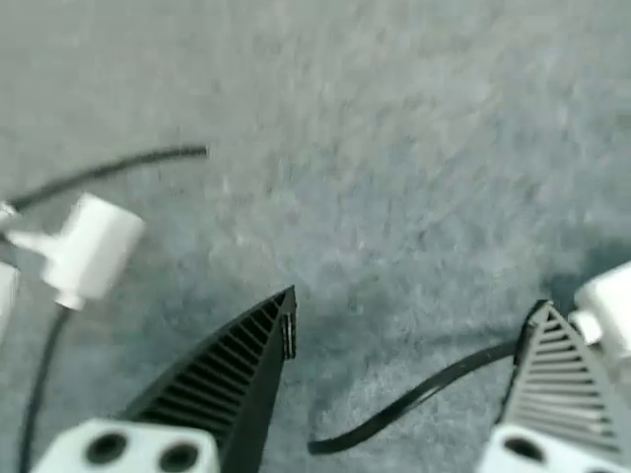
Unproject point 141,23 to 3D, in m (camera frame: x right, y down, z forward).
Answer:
(-0.129, -0.158, 0.330)

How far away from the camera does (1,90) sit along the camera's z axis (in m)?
0.346

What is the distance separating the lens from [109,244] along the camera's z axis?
0.228m

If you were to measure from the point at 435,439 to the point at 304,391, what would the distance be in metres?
0.055

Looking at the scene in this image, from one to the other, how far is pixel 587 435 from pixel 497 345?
0.104 metres

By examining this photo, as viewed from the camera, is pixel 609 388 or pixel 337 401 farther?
pixel 337 401

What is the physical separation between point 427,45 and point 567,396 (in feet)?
0.699

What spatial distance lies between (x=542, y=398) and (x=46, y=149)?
323 millimetres

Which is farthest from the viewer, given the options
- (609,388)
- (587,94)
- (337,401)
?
(587,94)

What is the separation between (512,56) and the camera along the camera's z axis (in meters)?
0.229

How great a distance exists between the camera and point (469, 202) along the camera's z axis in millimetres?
203

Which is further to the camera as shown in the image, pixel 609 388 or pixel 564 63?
pixel 564 63

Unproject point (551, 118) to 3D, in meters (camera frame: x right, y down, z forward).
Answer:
(0.110, -0.055, 0.209)

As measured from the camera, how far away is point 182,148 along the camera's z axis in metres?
0.266

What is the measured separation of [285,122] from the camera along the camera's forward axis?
0.828 ft

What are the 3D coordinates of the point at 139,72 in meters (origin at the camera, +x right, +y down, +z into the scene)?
(-0.121, -0.113, 0.307)

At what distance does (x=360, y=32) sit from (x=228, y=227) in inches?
5.55

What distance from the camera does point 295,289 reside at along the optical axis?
209mm

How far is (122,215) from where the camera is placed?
0.760 ft

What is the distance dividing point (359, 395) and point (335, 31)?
0.210 m

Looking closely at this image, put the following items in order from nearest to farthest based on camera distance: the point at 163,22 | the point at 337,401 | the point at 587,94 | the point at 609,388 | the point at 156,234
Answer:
the point at 609,388 → the point at 337,401 → the point at 587,94 → the point at 156,234 → the point at 163,22

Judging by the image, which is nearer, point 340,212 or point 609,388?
point 609,388

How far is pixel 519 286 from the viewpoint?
7.19 inches
